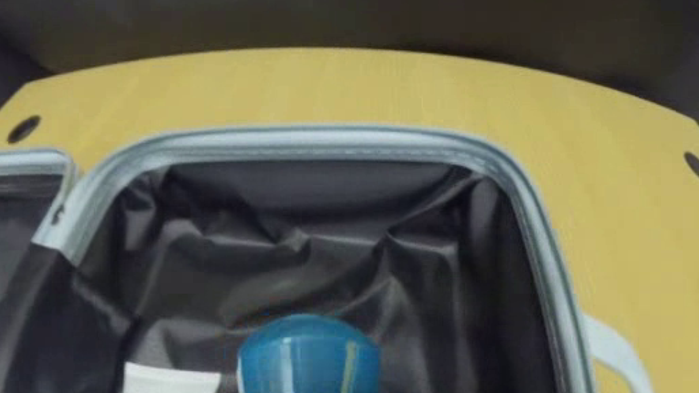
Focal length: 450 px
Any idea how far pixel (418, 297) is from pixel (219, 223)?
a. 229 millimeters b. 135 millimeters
b. 135 millimeters
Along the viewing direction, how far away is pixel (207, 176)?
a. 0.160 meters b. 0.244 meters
b. 0.244 meters
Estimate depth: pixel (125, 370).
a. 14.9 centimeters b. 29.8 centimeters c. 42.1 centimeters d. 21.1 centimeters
d. 21.1 centimeters
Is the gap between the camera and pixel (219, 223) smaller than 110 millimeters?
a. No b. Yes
a. No
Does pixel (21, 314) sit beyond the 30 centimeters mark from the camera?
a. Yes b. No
b. No
